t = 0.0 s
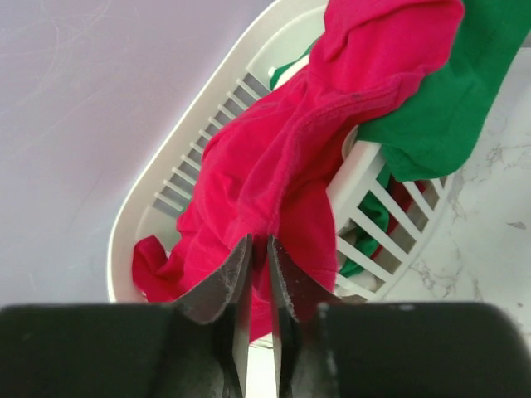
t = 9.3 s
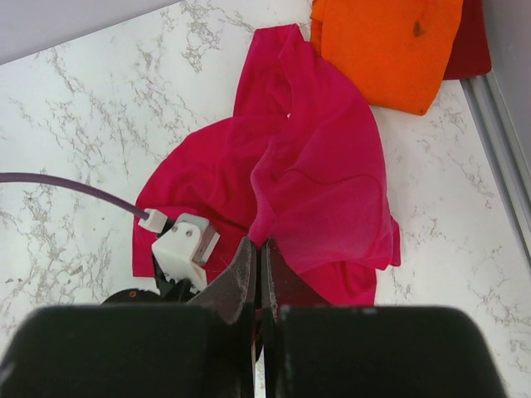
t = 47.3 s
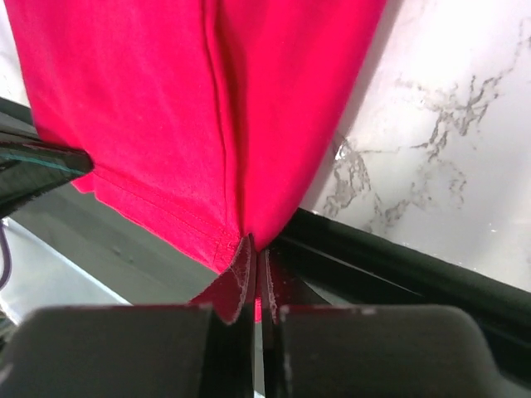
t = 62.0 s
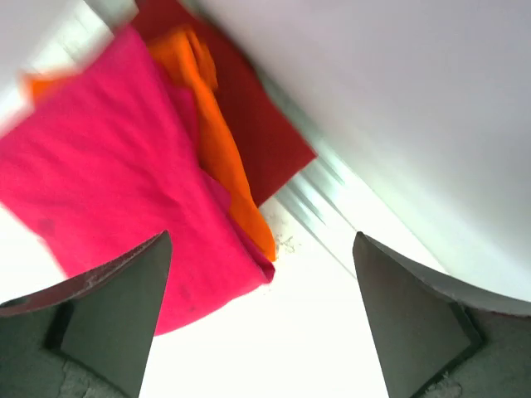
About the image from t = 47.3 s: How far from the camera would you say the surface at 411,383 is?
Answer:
about 1.1 in
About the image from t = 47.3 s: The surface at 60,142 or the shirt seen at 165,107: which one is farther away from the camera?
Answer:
the surface at 60,142
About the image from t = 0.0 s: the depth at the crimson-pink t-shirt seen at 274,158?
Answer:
about 6.3 in
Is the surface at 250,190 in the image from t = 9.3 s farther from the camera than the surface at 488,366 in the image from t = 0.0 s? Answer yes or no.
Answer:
yes
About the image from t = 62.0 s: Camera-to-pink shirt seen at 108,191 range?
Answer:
about 10.1 in
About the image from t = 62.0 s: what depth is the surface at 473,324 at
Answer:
about 2.5 in
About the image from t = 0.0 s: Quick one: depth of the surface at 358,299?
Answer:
about 10.9 in
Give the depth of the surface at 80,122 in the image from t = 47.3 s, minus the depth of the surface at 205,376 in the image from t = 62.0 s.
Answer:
-7.2 in
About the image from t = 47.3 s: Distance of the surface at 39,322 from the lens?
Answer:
about 1.3 in
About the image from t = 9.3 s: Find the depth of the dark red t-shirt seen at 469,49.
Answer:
about 17.2 in
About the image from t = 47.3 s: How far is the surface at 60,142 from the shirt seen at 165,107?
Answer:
about 3.7 in
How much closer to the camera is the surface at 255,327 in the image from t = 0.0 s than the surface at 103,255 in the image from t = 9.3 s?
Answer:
12.6 in
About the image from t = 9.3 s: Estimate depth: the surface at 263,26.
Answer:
about 20.1 in
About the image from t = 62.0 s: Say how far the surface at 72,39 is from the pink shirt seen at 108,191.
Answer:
about 7.4 in
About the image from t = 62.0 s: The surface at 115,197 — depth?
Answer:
about 10.1 in
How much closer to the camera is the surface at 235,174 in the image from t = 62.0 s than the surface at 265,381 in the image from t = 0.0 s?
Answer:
3.1 in
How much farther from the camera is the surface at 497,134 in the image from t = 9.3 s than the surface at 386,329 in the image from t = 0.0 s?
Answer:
15.9 in
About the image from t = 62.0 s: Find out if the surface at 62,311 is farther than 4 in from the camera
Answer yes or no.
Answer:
no
